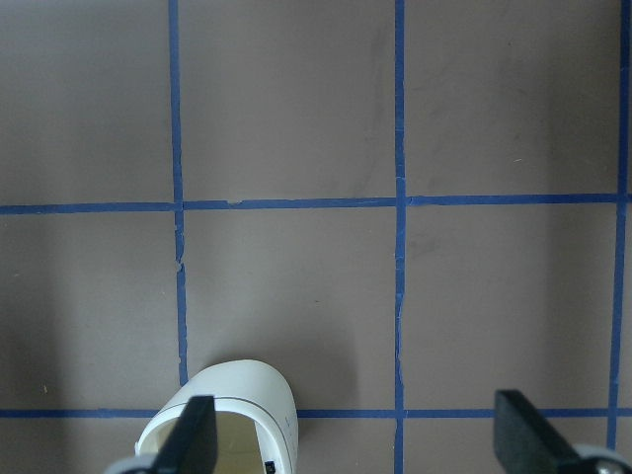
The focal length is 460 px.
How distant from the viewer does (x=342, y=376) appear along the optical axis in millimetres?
513

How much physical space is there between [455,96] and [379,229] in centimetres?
16.2

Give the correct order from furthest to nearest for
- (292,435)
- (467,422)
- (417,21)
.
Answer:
1. (467,422)
2. (417,21)
3. (292,435)

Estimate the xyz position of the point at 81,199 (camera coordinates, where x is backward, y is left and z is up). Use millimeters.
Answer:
(-503, 265, 37)

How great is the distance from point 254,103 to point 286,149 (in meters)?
0.06

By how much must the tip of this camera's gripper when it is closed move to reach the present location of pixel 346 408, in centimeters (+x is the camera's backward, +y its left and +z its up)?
(-35.7, -1.7, -13.7)

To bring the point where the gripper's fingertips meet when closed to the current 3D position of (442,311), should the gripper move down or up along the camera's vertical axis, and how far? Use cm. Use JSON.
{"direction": "down", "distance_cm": 2.6}

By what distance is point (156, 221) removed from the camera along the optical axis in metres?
0.50

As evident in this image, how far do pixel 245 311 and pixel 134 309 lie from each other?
0.12 m

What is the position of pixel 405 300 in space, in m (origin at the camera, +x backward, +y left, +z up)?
(-0.504, -0.092, -0.074)

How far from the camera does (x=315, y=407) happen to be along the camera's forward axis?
1.697 feet

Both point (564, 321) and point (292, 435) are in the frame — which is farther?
point (564, 321)

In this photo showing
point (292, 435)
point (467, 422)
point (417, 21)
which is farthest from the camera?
point (467, 422)

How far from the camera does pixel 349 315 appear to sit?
1.665ft

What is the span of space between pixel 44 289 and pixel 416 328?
0.42m

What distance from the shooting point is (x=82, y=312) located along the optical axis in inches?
20.29

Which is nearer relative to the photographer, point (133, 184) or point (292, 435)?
point (292, 435)

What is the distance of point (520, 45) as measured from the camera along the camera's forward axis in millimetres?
477

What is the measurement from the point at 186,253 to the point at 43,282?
167 millimetres

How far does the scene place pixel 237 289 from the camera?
20.02 inches

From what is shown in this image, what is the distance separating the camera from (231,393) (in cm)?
40.8

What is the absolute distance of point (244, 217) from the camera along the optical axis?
50.1cm

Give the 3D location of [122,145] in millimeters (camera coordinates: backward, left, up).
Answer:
(-496, 216, 96)

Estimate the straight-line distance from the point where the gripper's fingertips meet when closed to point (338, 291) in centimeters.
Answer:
34.6

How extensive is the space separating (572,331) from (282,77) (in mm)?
419

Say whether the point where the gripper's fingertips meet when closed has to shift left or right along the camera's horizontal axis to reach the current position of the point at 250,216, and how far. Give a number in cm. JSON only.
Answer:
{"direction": "left", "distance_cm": 8.9}
